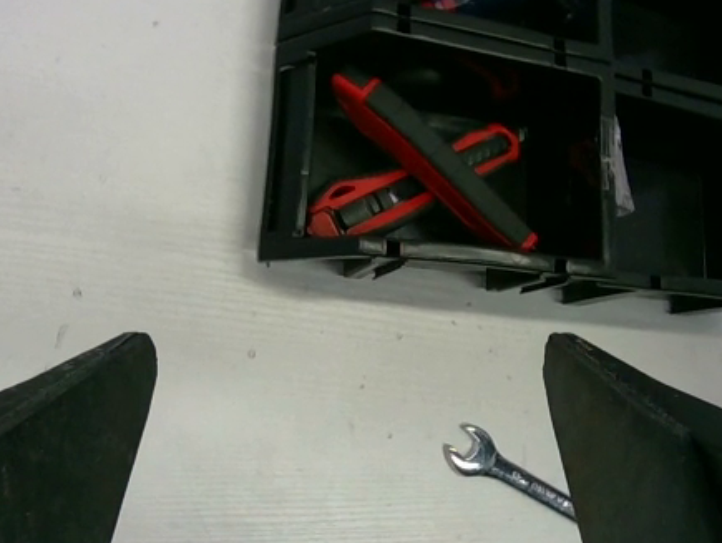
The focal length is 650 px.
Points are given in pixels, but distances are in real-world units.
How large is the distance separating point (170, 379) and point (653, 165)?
13.85 inches

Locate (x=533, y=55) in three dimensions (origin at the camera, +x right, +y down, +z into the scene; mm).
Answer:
(89, -112, 333)

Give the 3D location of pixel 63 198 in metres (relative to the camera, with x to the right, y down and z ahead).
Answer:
(-0.149, -0.037, 0.326)

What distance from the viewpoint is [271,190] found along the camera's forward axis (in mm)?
331

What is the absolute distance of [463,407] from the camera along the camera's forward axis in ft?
1.25

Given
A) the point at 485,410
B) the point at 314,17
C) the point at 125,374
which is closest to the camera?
the point at 125,374

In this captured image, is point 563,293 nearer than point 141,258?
No

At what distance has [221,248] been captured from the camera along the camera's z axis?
34.8cm

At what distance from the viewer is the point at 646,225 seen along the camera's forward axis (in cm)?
44.3

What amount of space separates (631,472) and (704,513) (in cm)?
2.2

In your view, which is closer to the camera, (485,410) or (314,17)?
(314,17)

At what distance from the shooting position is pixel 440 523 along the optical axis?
364mm

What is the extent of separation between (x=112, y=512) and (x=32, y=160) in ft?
0.82

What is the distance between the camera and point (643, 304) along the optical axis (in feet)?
1.43

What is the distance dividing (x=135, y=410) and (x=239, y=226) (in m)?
0.22

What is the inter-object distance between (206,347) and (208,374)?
0.54 inches

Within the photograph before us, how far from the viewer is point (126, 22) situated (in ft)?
1.15

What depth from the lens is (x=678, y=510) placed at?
8.4 centimetres

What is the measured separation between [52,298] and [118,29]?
5.80 inches

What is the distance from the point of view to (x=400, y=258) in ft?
0.97

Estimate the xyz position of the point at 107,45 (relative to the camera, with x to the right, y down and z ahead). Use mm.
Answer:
(-135, -120, 344)

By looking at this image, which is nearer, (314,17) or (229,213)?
(314,17)

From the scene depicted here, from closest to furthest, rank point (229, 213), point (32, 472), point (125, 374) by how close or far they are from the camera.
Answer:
1. point (32, 472)
2. point (125, 374)
3. point (229, 213)
